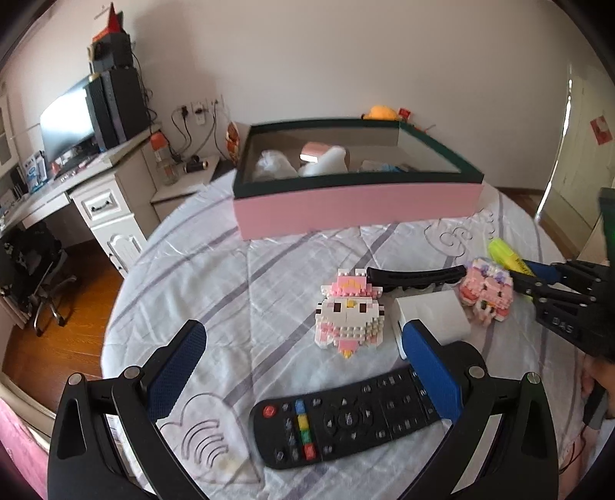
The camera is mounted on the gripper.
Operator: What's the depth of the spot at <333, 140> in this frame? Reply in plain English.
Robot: The z-distance from the camera to the spot at <333, 140> is 0.393 meters.
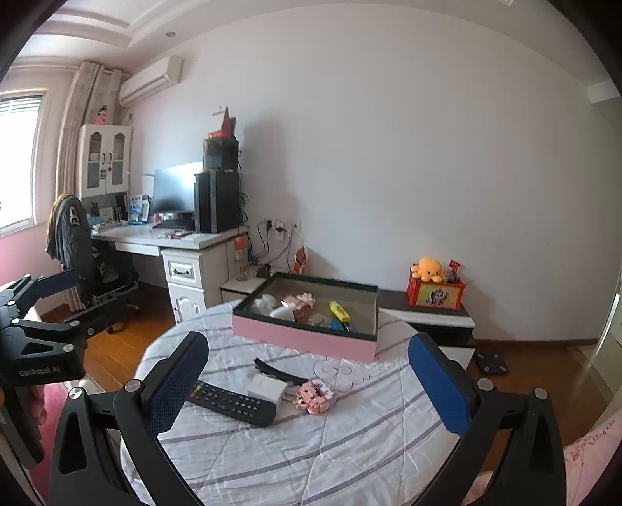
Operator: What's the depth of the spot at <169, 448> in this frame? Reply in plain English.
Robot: The z-distance from the camera to the spot at <169, 448> is 0.196 meters.
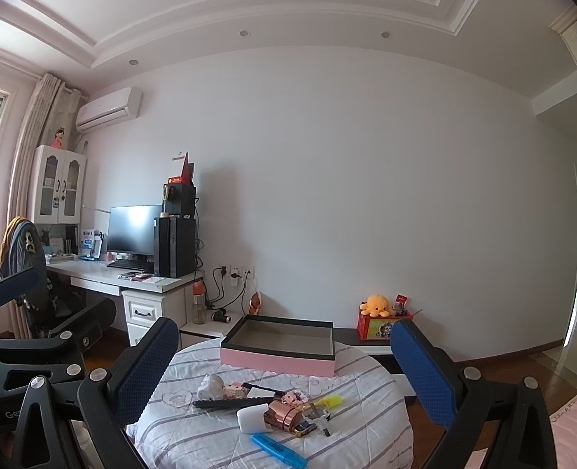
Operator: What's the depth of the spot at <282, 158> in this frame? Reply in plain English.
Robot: The z-distance from the camera to the spot at <282, 158> is 1.704 meters.
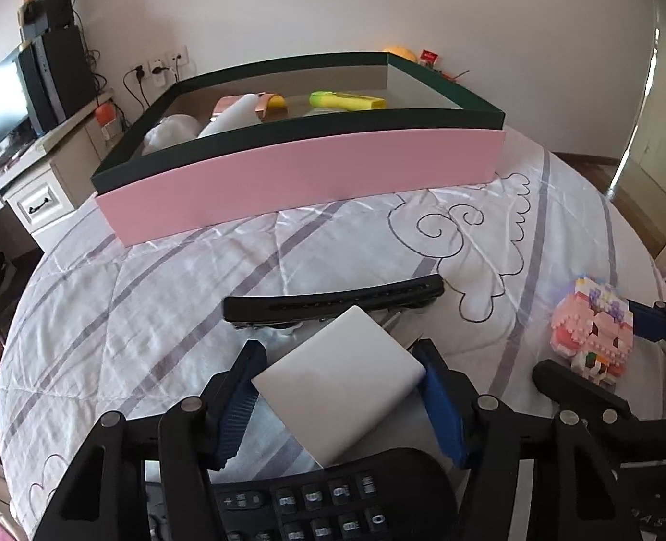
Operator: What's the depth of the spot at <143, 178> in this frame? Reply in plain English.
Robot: The z-distance from the camera to the spot at <143, 178> is 0.144 meters.
